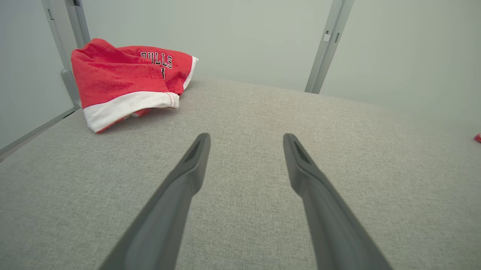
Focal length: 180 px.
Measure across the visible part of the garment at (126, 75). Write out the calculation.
Actual size ~ 22.2 cm
Edge pixels: (78, 90), (193, 56)
Size in the image = sqrt((193 - 78)**2 + (90 - 56)**2) = 120 px
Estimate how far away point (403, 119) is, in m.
0.412
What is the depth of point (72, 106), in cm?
80.7
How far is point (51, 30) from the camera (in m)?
0.644
